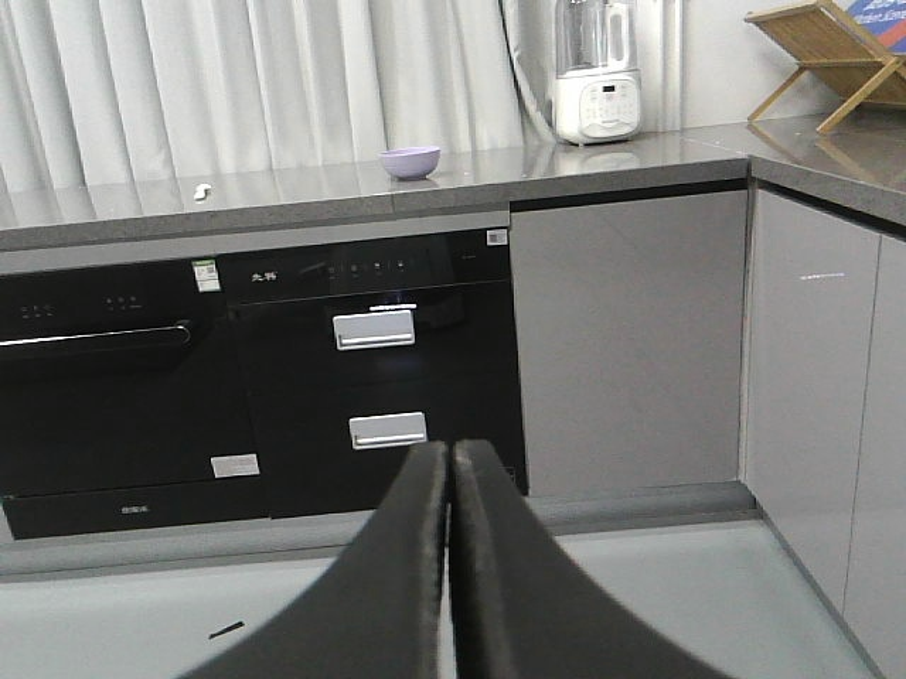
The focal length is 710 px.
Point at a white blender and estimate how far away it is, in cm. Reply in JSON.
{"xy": [596, 88], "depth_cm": 159.7}
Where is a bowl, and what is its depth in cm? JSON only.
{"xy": [416, 161], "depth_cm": 142.9}
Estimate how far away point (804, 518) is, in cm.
129.4
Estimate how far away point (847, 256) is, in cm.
102.8
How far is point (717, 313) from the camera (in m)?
1.414
